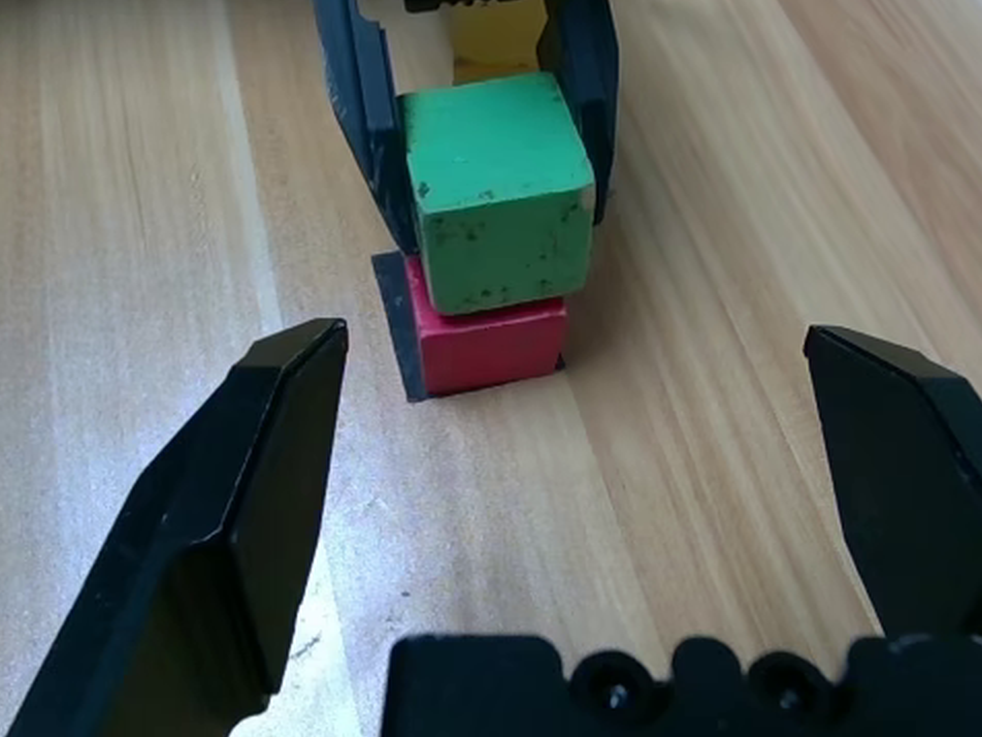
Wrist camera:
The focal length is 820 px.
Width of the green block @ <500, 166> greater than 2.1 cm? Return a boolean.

True

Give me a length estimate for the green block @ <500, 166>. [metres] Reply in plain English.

The length of the green block @ <500, 166> is about 0.057 m.

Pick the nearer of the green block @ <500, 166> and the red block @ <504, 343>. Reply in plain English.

Measured from the camera, the closer of the green block @ <500, 166> and the red block @ <504, 343> is the green block.

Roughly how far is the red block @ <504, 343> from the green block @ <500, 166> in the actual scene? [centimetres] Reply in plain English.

The 3D distance between the red block @ <504, 343> and the green block @ <500, 166> comes to 5.3 cm.

